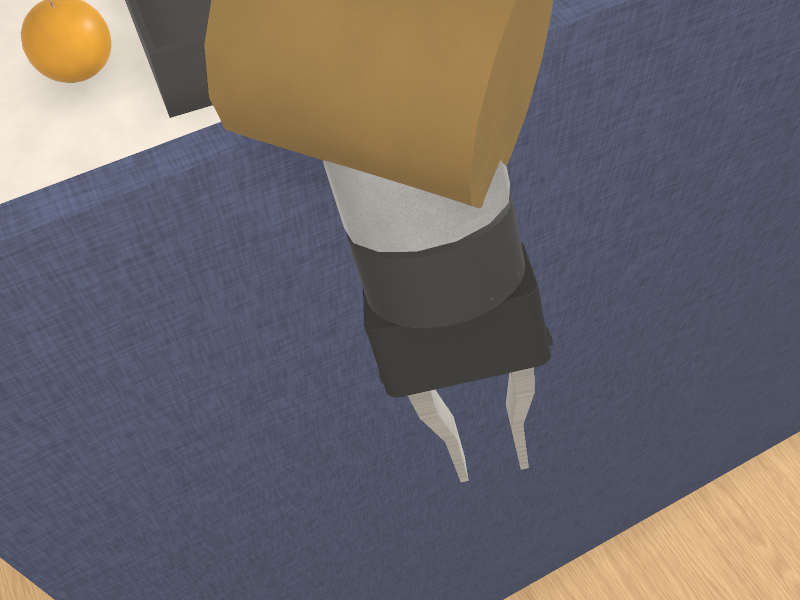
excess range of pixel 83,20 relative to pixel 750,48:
0.28 metres
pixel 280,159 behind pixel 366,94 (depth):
0.09 metres
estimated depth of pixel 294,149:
0.34 metres
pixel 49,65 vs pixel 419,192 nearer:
pixel 419,192
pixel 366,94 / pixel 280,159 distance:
0.10 metres
